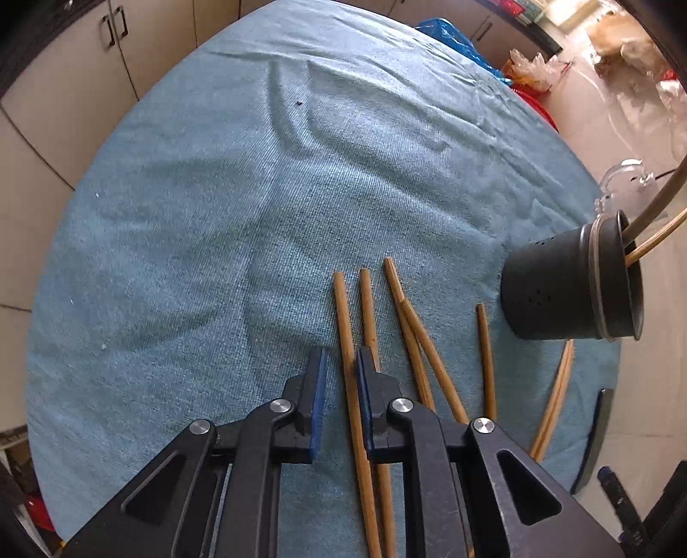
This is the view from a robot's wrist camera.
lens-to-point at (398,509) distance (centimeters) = 12
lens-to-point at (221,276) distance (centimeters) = 12
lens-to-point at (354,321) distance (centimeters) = 14
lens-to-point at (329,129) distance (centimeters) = 15
